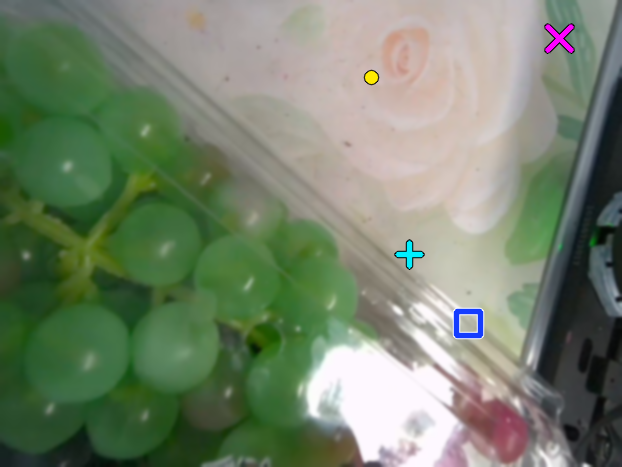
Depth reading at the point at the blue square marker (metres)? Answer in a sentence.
Seen from the camera, the point at the blue square marker lies at a depth of 0.20 metres.
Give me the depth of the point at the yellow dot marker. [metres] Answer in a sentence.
The point at the yellow dot marker lies at roughly 0.20 metres from the camera.
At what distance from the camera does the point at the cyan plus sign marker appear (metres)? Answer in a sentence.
Relative to the camera, the point at the cyan plus sign marker sits at a depth of 0.20 metres.
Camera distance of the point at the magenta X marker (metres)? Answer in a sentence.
The point at the magenta X marker sits 0.22 metres from the camera.
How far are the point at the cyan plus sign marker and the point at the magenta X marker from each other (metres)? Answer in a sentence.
The point at the cyan plus sign marker and the point at the magenta X marker sit about 0.15 metres from each other.
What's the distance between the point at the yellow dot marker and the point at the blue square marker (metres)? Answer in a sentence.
Going straight from the point at the yellow dot marker to the point at the blue square marker covers 0.12 metres.
